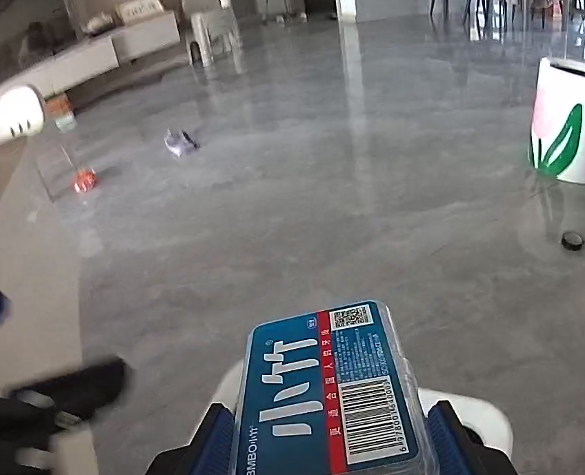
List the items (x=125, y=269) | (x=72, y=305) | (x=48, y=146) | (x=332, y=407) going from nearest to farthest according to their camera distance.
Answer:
1. (x=332, y=407)
2. (x=72, y=305)
3. (x=125, y=269)
4. (x=48, y=146)

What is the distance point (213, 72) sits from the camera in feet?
7.961

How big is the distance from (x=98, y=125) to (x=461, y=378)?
7.084 ft

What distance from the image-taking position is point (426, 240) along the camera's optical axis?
2.643ft

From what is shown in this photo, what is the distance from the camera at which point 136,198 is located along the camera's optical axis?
3.931ft

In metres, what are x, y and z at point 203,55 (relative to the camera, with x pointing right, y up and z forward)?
(-0.616, 1.261, 2.685)

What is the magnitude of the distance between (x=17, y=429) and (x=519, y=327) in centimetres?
67.3

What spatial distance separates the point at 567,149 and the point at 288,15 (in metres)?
3.944

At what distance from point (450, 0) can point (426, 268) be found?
3548 mm

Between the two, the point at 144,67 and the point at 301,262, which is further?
the point at 144,67

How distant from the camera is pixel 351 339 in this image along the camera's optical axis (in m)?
0.126

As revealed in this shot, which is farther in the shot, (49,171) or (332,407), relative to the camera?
(49,171)

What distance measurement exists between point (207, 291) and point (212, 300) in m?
0.031

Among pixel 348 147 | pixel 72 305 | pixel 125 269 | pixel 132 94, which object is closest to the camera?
pixel 72 305

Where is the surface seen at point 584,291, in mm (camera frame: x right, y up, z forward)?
(518, -76, 623)

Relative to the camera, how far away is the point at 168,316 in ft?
2.493

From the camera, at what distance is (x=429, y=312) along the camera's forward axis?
0.654 m

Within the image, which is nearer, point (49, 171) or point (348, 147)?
point (348, 147)

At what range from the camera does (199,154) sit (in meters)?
1.364

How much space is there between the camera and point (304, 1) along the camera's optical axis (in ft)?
13.508

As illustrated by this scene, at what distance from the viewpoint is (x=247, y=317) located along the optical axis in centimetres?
72.2

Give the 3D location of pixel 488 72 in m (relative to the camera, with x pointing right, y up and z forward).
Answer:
(0.911, 0.836, 1.792)

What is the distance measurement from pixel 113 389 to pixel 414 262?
2.298 feet
